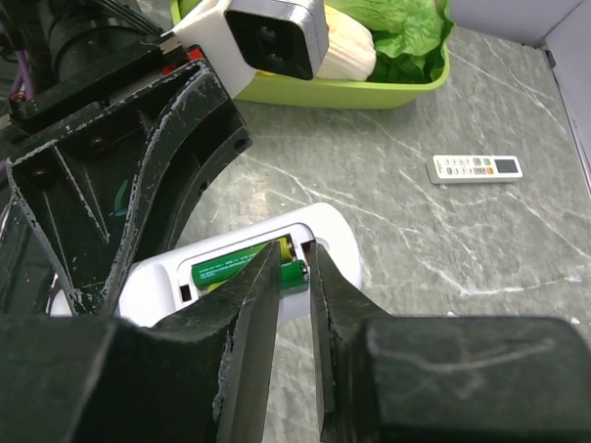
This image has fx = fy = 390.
Question: In the direction the gripper is pointing, how far off is the remote at [447, 168]? (in cm)
Answer: 29.5 cm

Question: Robot, how far are your fingertips from the green battery at [216, 271]? (in cm)
Answer: 3.5 cm

Question: Should the hand be moved left or right to match up with the remote at [447, 168]?
Answer: Right

